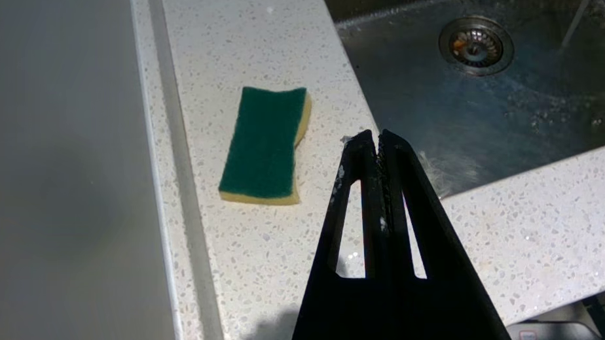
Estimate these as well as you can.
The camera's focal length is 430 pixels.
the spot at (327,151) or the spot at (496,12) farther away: The spot at (496,12).
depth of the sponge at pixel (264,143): 372 mm.
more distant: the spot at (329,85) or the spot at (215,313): The spot at (329,85).
